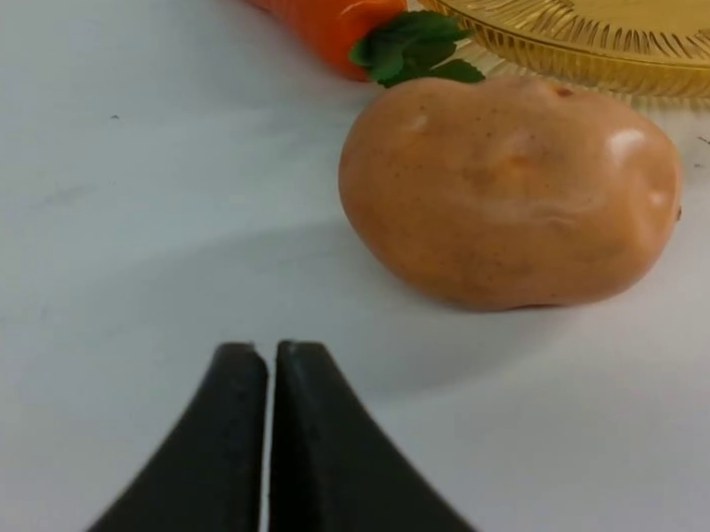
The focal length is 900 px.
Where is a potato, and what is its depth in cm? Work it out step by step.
Pixel: (510, 177)
Edges: (339, 193), (680, 193)
Apparent span = 680 - 339 = 341 px
Actual span: about 9.5 cm
Depth = focal length * actual span / apparent span = 900 * 9.5 / 341 = 25.1 cm
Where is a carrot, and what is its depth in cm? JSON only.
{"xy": [336, 2], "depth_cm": 35.0}
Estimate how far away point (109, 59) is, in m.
0.410
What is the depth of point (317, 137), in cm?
35.1
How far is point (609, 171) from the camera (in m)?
0.244
